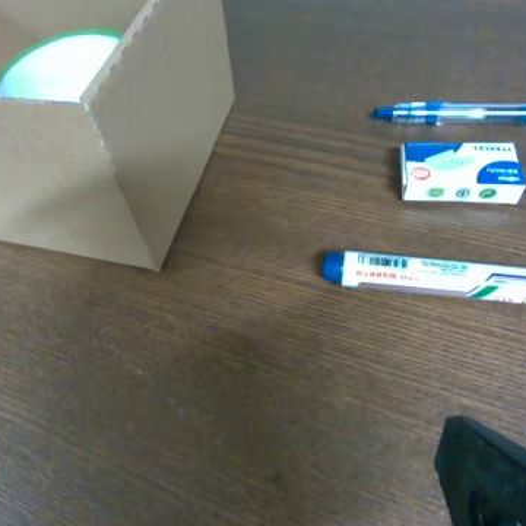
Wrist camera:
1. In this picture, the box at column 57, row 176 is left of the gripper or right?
left
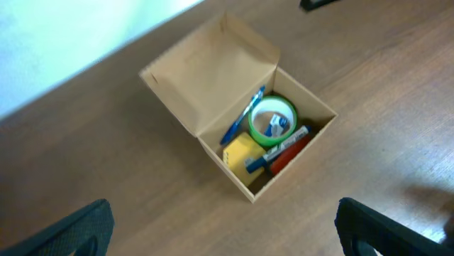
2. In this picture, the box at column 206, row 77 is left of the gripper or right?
left
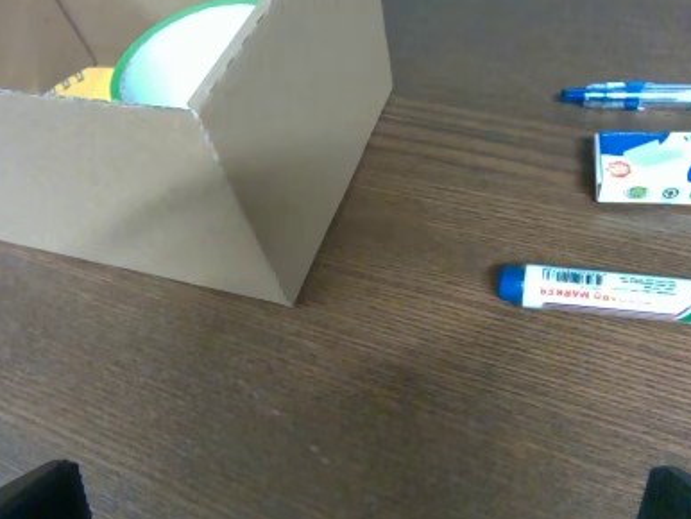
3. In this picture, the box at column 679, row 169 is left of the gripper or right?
right
